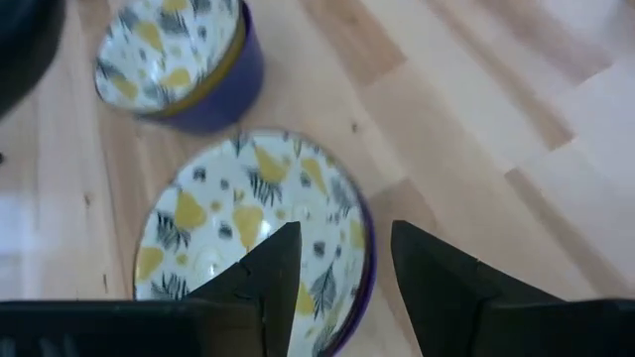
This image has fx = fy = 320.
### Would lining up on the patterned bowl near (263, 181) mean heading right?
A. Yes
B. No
B.

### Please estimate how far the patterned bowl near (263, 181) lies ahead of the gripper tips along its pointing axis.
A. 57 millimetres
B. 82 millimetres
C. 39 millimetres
B.

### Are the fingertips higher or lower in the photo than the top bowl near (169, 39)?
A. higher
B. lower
B.

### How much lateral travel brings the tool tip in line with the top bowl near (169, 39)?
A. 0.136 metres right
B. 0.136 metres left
B.

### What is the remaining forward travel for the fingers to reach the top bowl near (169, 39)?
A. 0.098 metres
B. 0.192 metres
B.

